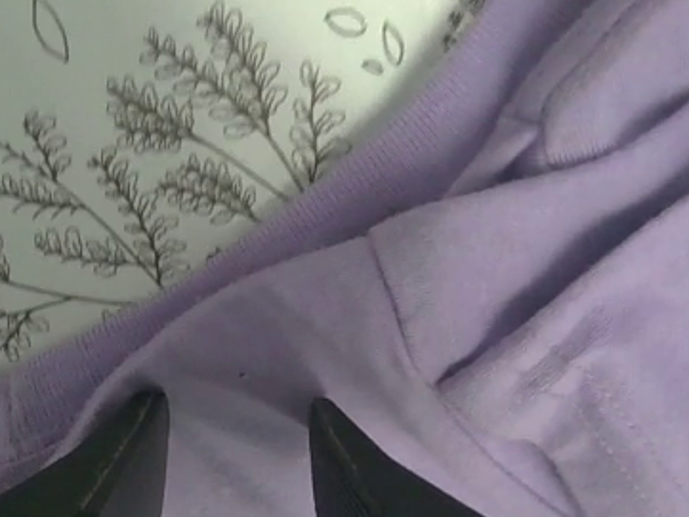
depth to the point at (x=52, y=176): 12 cm
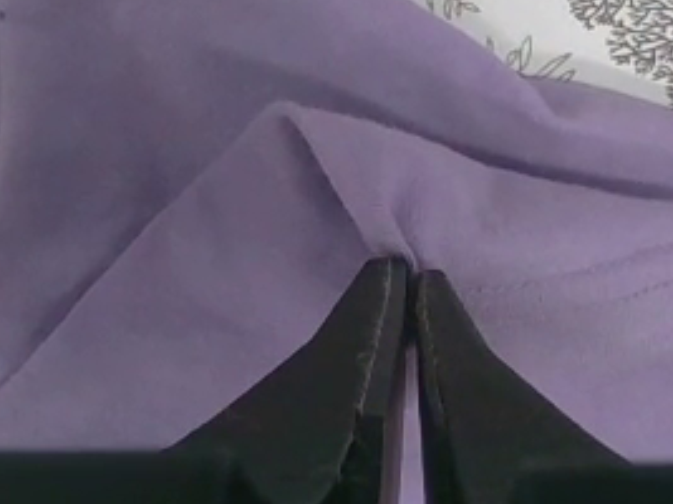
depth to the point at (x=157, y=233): 19 cm
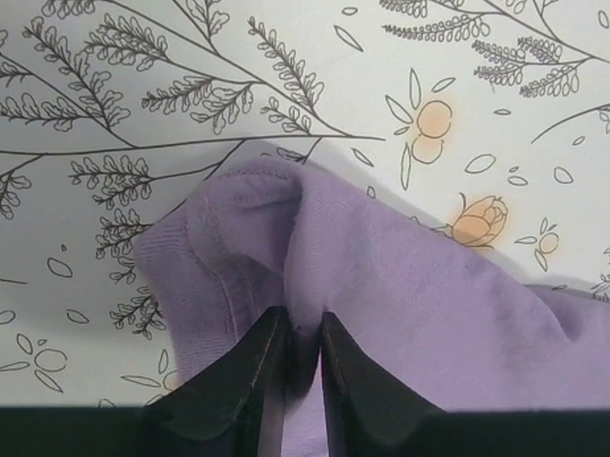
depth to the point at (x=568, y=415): 3 cm
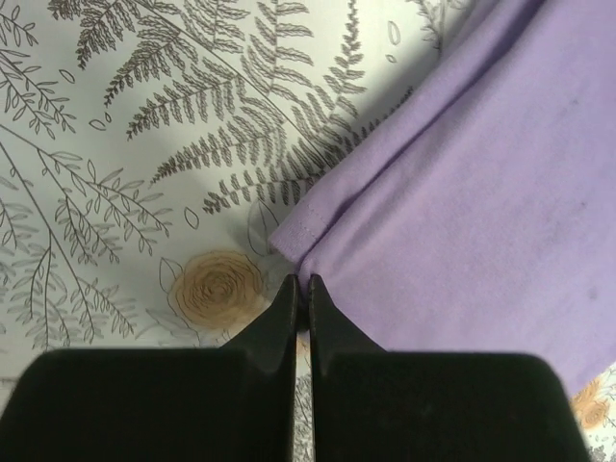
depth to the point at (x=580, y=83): 16 cm
